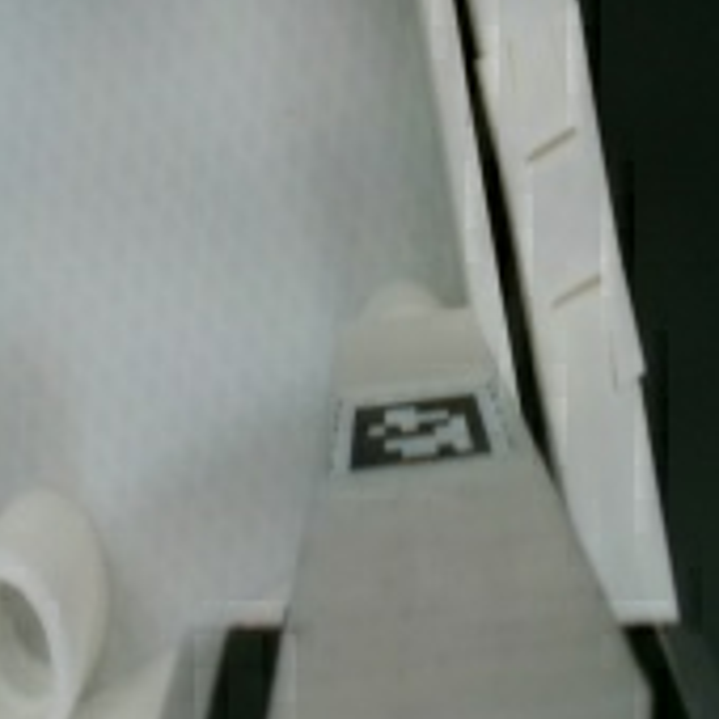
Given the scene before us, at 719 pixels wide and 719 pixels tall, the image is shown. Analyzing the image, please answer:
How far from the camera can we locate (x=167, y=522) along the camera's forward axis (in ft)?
0.62

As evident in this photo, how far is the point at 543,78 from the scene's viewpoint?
145mm

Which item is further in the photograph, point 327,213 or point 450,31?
point 327,213

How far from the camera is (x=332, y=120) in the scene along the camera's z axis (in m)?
0.17

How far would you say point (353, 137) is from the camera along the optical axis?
171 mm

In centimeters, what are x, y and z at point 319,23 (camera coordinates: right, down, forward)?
(-1.0, -4.8, 16.8)

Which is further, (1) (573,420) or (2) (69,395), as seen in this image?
(2) (69,395)

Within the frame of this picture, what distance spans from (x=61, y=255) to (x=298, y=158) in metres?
0.06

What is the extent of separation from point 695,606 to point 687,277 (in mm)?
53

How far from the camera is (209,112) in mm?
173

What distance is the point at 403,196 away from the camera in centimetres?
17.1

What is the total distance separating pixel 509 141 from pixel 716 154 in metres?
0.06

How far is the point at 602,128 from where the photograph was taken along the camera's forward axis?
0.554ft

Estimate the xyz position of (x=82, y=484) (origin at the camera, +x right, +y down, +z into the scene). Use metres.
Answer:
(-0.075, 0.019, 0.189)

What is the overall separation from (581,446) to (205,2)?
0.11 metres

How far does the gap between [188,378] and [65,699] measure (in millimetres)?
52

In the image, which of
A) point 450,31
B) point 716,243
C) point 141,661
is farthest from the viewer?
point 141,661

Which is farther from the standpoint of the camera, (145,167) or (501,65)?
(145,167)

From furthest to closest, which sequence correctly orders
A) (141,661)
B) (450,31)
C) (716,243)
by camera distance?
(141,661) → (716,243) → (450,31)

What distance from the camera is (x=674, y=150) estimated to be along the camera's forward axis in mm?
168

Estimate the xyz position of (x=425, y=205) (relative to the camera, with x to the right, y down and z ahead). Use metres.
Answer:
(0.017, -0.022, 0.171)

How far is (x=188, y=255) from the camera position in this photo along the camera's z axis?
17.9 cm

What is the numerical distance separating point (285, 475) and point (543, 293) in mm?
75
